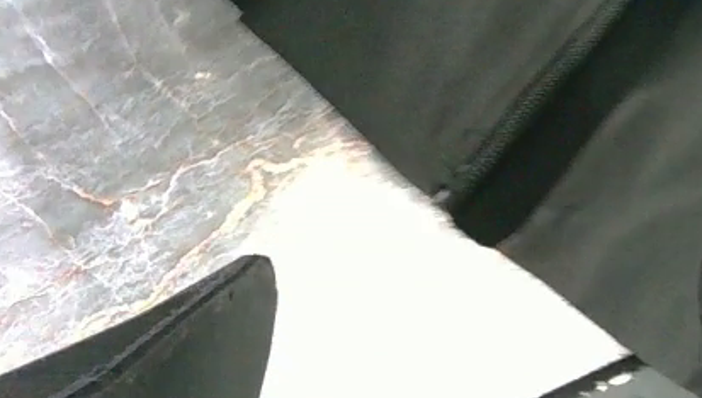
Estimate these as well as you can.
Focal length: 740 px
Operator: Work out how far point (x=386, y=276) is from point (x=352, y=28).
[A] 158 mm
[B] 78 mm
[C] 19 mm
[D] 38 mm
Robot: B
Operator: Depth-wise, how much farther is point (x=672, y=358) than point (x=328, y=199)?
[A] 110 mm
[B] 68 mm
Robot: B
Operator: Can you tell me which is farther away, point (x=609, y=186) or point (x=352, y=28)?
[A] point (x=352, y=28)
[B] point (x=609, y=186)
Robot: B
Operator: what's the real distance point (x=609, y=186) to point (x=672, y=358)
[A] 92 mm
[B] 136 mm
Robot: A
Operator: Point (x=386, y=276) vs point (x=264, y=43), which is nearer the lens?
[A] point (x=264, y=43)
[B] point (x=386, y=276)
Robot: A
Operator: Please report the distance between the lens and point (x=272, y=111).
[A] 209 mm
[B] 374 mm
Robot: A
